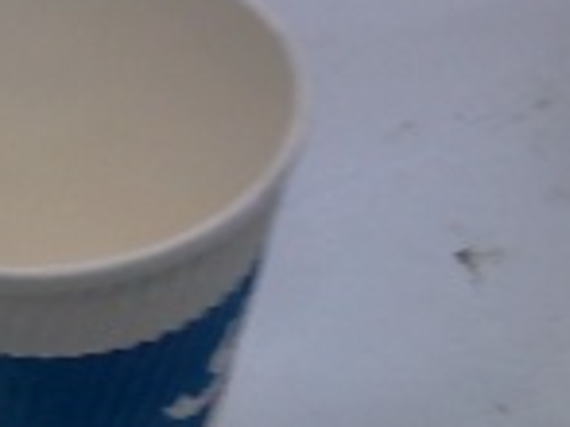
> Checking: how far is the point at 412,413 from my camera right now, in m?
0.203m
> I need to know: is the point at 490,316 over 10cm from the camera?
yes
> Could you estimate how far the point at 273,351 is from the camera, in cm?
21.0cm
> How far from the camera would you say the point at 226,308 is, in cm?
14.2cm
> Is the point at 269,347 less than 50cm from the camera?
yes
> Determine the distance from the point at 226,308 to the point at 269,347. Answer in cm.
7.1cm
